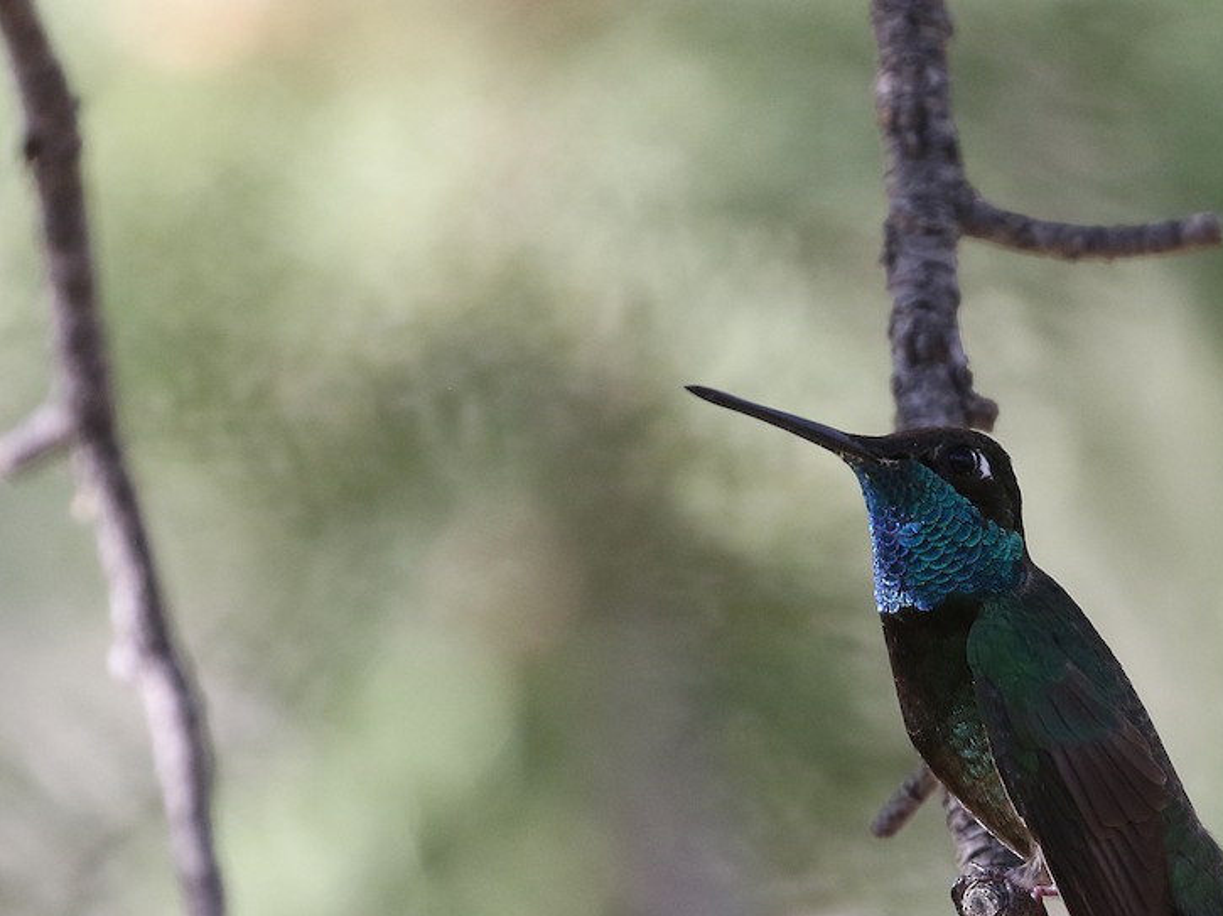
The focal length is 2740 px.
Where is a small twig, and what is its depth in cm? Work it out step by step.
Position in the image: (1087, 233)
Edge pixels: (964, 226), (1222, 242)
Size in pixels = sqrt((1222 - 964)^2 + (242 - 226)^2) = 258 px
Physical size: about 3.3 cm
Distance from the camera = focal length * physical size / size in pixels = 2740 * 3.3 / 258 = 35.0 cm
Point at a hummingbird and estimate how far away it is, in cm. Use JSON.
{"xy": [1077, 792], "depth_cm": 33.8}
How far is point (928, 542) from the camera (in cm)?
36.3
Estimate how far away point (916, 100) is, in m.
0.363
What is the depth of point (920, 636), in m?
0.358
